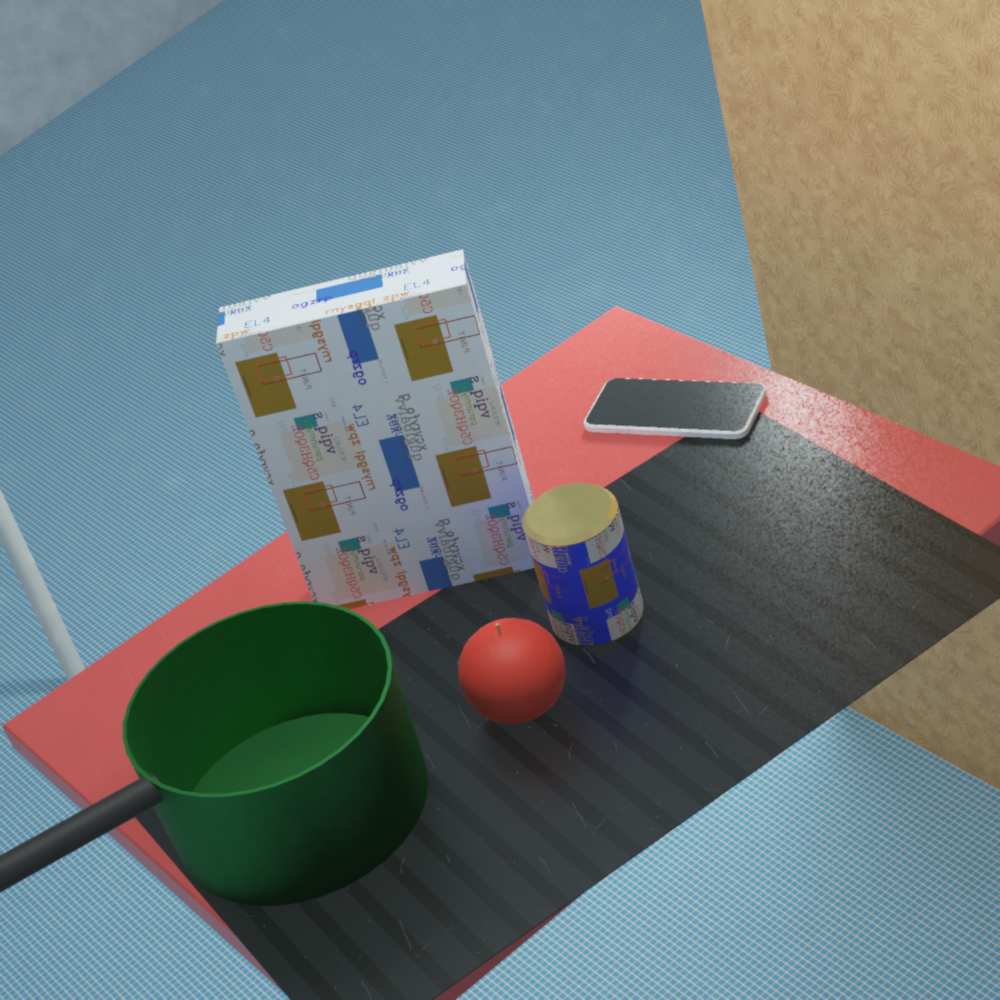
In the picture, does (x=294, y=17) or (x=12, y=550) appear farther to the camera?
(x=294, y=17)

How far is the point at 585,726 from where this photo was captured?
1.576 metres

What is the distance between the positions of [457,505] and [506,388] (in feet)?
0.944

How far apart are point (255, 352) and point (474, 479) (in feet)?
0.678

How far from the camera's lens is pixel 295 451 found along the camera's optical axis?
1.655 metres

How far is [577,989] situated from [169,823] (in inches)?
34.27

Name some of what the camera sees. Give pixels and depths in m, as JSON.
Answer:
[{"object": "phone", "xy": [676, 408], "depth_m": 1.854}, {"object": "box", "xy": [382, 430], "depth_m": 1.648}]

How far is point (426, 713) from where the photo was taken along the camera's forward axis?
64.12 inches

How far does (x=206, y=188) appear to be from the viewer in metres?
3.954

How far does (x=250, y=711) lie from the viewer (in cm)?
163.8

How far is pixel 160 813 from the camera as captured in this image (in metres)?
1.501

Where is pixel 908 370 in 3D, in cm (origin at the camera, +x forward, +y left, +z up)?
(204.2, -39.3, 12.5)

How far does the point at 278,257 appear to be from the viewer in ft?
12.069

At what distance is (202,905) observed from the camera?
152.6 cm

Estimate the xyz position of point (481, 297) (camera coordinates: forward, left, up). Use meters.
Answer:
(3.414, 0.030, 0.326)

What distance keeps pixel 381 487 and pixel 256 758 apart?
234 mm

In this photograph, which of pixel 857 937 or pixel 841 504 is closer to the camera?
pixel 841 504

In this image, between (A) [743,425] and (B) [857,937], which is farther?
(B) [857,937]
